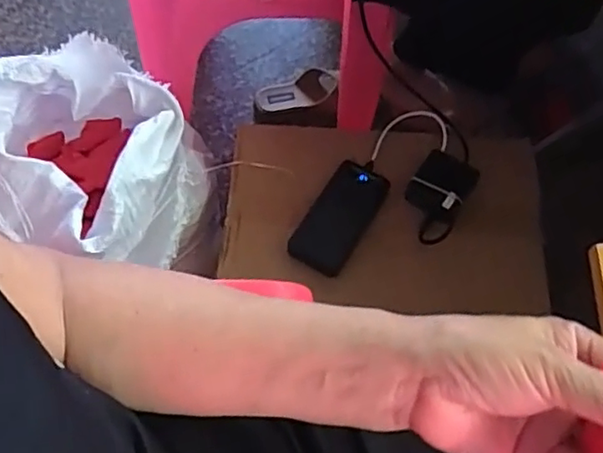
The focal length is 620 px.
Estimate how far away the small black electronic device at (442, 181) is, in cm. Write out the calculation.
Edges: (456, 157), (422, 210)
Physical span ≈ 8.3 cm
Apparent span = √((456 - 422)² + (210 - 157)²) = 63 px
Depth = focal length · physical span / apparent span = 620 · 8.3 / 63 = 81.7 cm
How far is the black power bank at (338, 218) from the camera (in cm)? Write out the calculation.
Edges: (371, 167), (307, 265)
Physical span ≈ 15.3 cm
Apparent span = √((371 - 307)² + (265 - 167)²) = 117 px
Depth = focal length · physical span / apparent span = 620 · 15.3 / 117 = 81.1 cm
